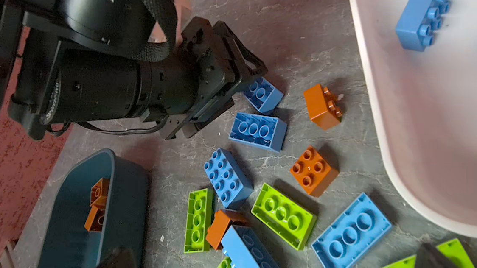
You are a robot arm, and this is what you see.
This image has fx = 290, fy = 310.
If I draw an arrow from the gripper to the blue brick at (360, 225), does it point right or left?
Right.
Suppose the blue brick at (360, 225) gets bumped leftward in the photo. Does that move it toward the centre?
Yes.
A graduated filter darkens the photo progressively toward its top edge. Which of the orange brick at (321, 100) or the green brick at (275, 209) gets darkened more?
The orange brick.
With y pointing up, when moving the mouse from the blue brick at (360, 225) to the orange brick at (321, 100), is the vertical offset negative or positive?
Positive.
